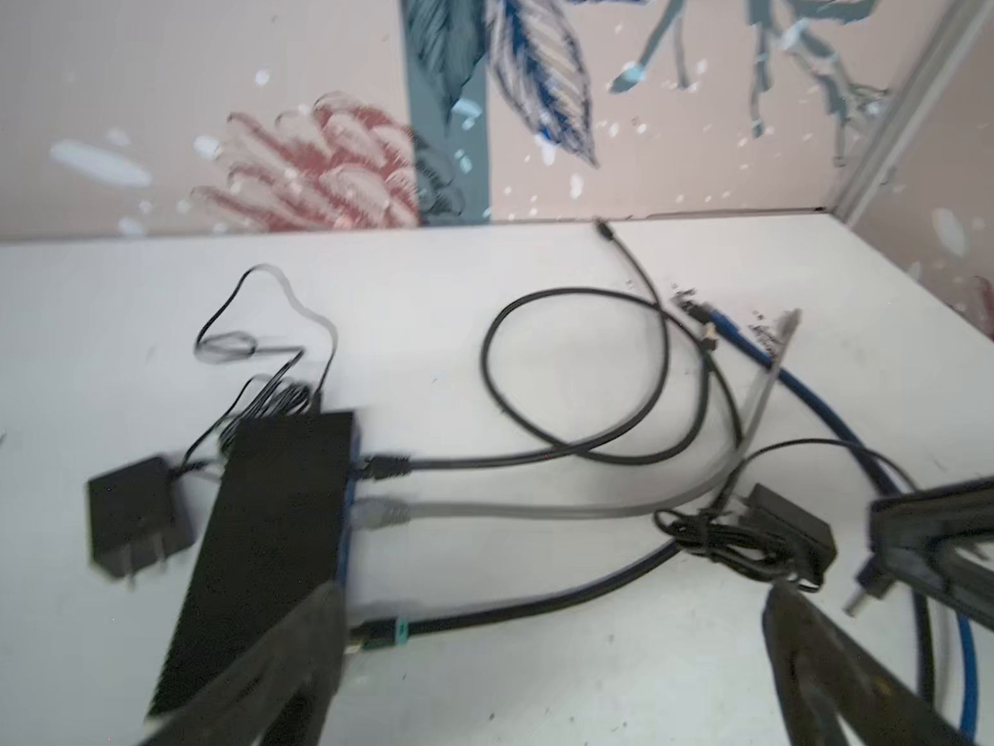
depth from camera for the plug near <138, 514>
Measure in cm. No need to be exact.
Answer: 22 cm
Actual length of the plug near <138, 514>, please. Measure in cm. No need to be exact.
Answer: 6 cm
